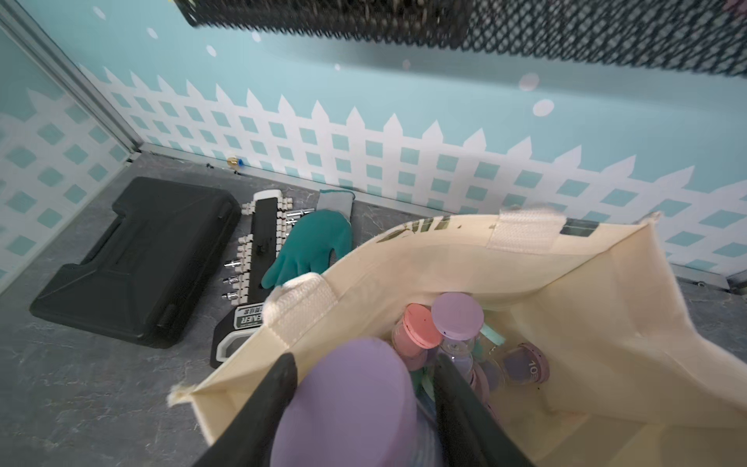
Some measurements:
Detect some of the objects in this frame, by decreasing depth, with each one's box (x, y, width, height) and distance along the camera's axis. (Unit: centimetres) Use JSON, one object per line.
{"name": "teal glove", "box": [261, 210, 91, 79], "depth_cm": 42.4}
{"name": "black plastic tool case", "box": [30, 177, 211, 171], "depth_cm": 35.8}
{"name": "pink lid jar", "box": [392, 304, 50, 54], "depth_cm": 25.1}
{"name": "beige fabric bag", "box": [182, 211, 565, 256], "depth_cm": 18.5}

